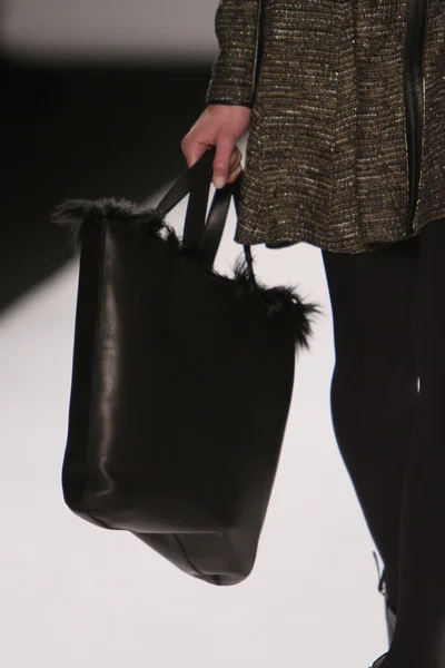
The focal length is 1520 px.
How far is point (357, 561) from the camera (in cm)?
229.9
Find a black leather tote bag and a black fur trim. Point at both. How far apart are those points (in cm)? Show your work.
Black leather tote bag: pixel (176, 379), depth ~ 181.8 cm
Black fur trim: pixel (169, 235), depth ~ 184.5 cm
Offset across the image ~ 17.4 cm
Depth offset = 184.5 - 181.8 = 2.7 cm
Total distance = sqrt(offset across the image**2 + depth offset**2) = sqrt(17.4**2 + 2.7**2) = 17.6 cm
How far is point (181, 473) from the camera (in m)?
1.821
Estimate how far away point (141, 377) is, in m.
1.776
